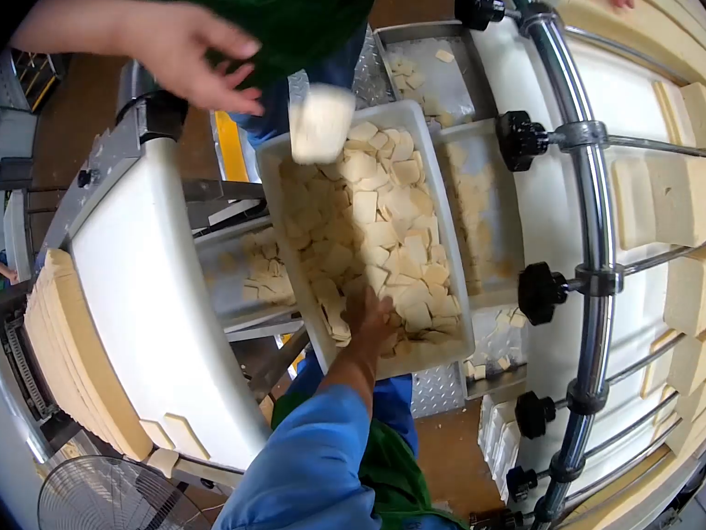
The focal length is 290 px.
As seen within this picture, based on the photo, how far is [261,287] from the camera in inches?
47.03

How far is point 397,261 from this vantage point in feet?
2.29

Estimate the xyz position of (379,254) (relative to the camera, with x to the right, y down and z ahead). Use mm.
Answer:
(64, -26, 690)

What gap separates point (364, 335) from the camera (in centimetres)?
51.9

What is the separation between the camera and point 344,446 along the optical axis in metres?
0.22

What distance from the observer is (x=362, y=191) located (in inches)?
25.40

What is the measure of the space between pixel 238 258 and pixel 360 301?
737 mm

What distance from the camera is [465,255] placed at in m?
1.03

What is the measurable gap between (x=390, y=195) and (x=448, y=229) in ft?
0.52

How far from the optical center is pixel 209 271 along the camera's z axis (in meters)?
1.11

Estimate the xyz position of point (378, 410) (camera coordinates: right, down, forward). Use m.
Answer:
(0.073, 0.449, 0.798)

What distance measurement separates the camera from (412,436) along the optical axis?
70.1cm

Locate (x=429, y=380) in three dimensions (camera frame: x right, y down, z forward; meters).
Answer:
(0.329, 0.508, 1.143)

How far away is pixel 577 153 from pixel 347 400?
310mm

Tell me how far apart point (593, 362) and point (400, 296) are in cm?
55.9

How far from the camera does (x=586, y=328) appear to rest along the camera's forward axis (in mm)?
141

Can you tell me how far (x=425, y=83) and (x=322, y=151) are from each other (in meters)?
0.96
